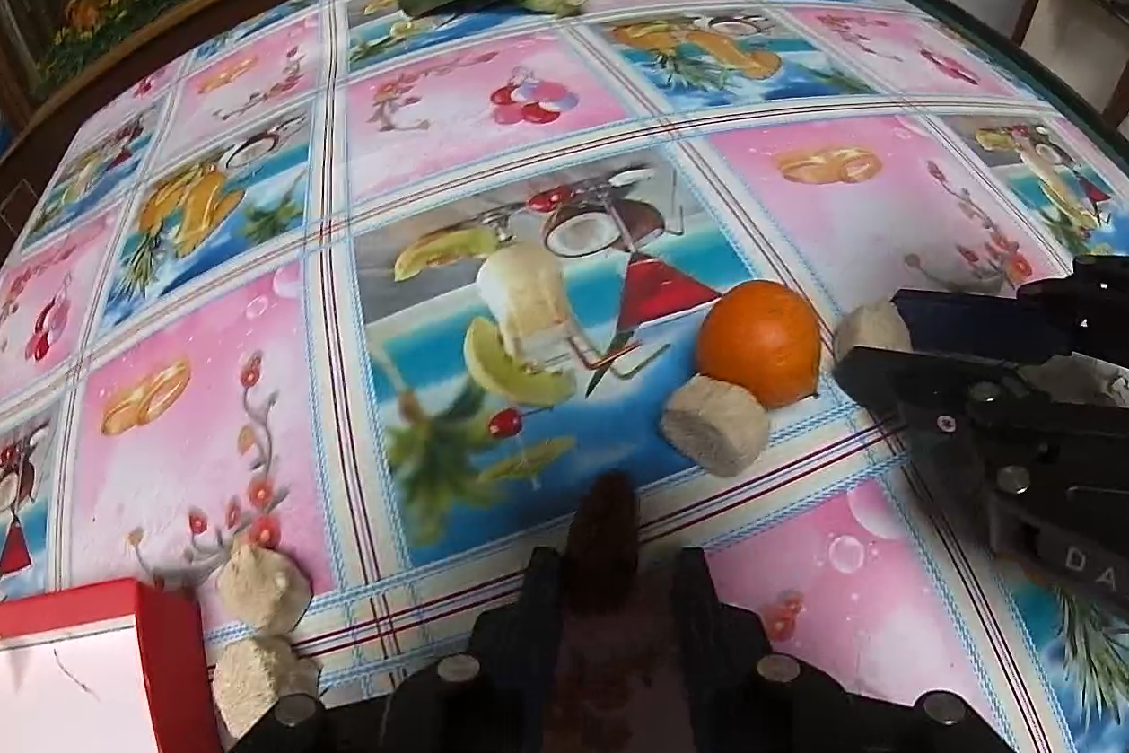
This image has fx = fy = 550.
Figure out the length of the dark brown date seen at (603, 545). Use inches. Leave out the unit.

1.3

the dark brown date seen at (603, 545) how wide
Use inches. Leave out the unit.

0.7

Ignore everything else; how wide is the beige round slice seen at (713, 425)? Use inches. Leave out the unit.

1.0

